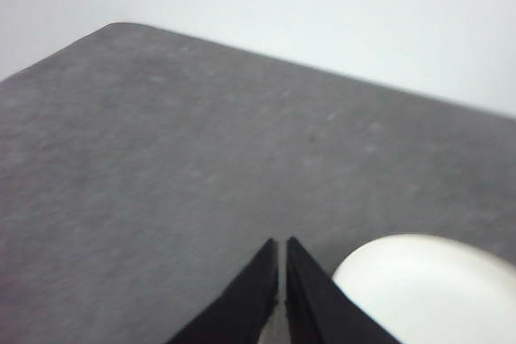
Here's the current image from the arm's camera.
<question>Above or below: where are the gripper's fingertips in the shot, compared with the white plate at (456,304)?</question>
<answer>In the shot, the gripper's fingertips are above the white plate at (456,304).</answer>
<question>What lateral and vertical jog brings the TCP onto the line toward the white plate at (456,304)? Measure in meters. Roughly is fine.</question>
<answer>Move 0.14m right and 0.15m down to align with the white plate at (456,304).</answer>
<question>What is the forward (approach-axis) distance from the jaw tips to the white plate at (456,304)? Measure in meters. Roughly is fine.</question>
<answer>Something like 0.16m.</answer>
